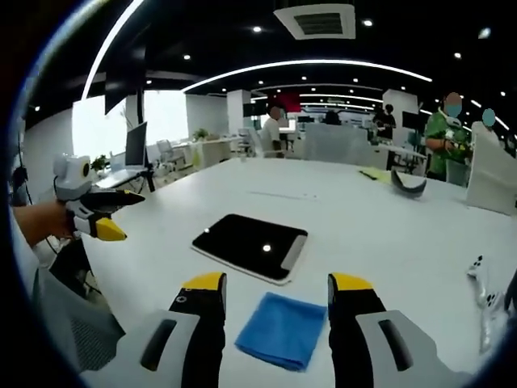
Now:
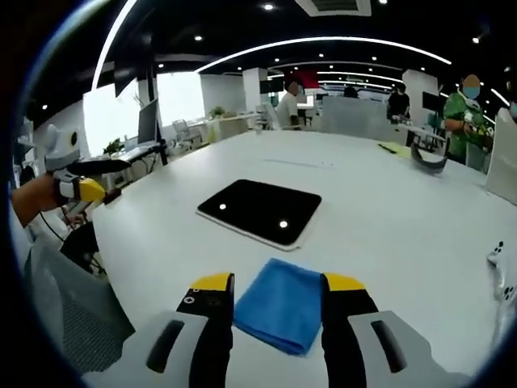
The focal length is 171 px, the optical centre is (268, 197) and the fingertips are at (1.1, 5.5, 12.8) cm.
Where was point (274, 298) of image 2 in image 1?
[273, 327]
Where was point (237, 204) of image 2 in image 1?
[229, 239]
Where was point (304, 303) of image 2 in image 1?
[300, 329]
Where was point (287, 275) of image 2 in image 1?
[283, 308]
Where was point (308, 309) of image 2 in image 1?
[305, 334]
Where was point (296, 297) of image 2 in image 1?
[293, 325]
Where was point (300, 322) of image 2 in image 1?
[298, 344]
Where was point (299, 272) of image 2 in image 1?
[294, 304]
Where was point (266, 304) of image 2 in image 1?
[266, 332]
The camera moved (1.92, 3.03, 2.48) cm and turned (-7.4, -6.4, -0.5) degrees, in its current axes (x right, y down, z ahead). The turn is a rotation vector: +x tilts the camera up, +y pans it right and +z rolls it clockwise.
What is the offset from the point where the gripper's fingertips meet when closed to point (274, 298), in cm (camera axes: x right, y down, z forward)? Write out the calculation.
In image 1: (273, 327)
Lens distortion: significant, but it mostly cancels in the depth
With the camera's turn undone = (273, 327) rotated by (7.4, 6.4, 0.5) degrees = (290, 296)
Shift in x = 290 - 274 = 16 px
Pixels from centre = 290 - 268 = 22 px
Depth = (focal length * move right - pixels from centre * move ahead) / shift = (171 * 1.92 - 22 * 2.48) / 16 = (328.32 - 54.56) / 16 = 273.76 / 16 = 17.1 cm
Right of the camera ≈ 0.8 cm
Down from the camera ≈ 11.5 cm
From the fingertips = (right, down, depth) - fingertips = (0.8, 11.5, 17.1) - (1.1, 5.5, 12.8) = (-0.3, 6.0, 4.3) cm
Would closing now pinch that exact spot? no
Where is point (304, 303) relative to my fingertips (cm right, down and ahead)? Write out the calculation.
In image 1: (300, 329)
Lens distortion: too large to triangulate
Estimated depth ≈ 15.5 cm
Right of the camera ≈ 3.9 cm
Down from the camera ≈ 11.3 cm
From the fingertips = (right, down, depth) - fingertips = (3.9, 11.3, 15.5) - (1.1, 5.5, 12.8) = (2.8, 5.8, 2.7) cm
Would closing now pinch that exact spot? no
